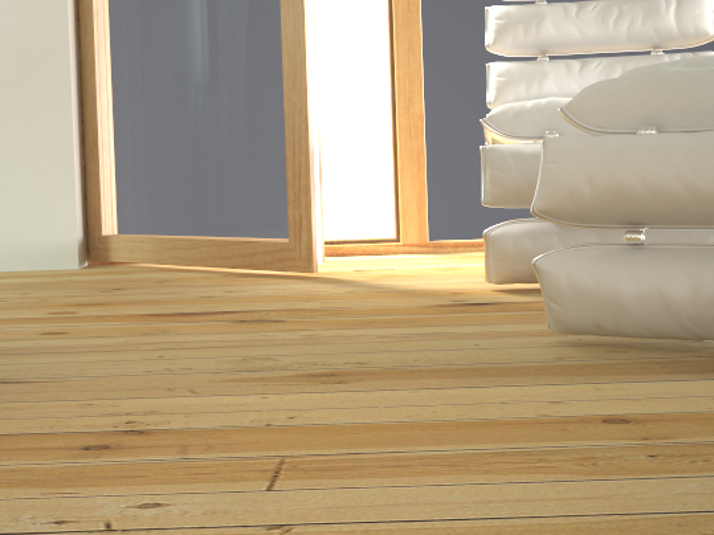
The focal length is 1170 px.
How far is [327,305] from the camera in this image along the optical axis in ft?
7.49

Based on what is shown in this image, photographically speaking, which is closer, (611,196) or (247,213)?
(611,196)

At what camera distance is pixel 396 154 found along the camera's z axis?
350 cm

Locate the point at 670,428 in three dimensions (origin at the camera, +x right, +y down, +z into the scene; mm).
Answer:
(308, 158, 1187)

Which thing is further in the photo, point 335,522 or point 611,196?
point 611,196

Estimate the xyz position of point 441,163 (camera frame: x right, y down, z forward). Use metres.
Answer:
(0.25, -0.31, 3.48)

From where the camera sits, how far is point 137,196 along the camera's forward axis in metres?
3.27

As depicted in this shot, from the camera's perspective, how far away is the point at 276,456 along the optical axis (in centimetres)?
111

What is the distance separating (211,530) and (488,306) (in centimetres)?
135

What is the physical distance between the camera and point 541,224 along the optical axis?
241 centimetres

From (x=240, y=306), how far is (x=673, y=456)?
1.33 meters

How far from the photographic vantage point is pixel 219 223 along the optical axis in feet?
9.97

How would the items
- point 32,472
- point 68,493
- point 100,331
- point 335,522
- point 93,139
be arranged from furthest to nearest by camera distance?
point 93,139 > point 100,331 > point 32,472 > point 68,493 > point 335,522

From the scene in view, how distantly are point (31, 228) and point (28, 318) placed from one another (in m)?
1.16

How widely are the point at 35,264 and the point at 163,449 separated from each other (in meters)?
2.30

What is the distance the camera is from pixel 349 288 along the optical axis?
2590 mm

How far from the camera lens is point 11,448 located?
46.0 inches

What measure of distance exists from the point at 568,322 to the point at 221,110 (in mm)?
1528

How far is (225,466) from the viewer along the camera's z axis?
42.4 inches

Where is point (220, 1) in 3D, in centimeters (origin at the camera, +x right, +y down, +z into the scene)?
(-35, -68, 296)

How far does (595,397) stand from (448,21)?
2.28m

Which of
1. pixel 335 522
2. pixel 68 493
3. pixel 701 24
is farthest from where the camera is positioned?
pixel 701 24

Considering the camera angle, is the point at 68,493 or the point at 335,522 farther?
the point at 68,493
